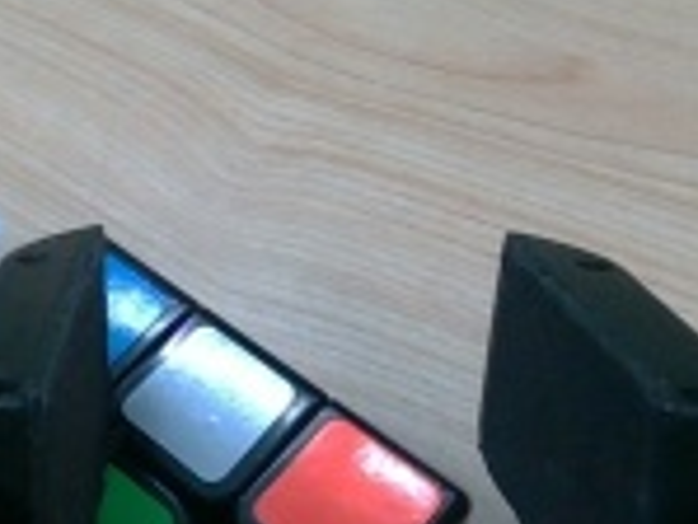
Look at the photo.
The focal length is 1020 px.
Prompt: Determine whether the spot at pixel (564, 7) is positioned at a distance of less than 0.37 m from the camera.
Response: Yes

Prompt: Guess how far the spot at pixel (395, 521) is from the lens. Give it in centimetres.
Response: 8.9 cm

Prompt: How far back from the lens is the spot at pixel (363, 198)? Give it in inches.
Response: 7.7 in

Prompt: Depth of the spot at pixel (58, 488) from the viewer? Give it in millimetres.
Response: 71 mm

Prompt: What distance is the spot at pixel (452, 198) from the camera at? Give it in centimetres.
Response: 19.5 cm

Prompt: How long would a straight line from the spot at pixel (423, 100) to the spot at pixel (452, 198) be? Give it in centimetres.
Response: 2.6 cm

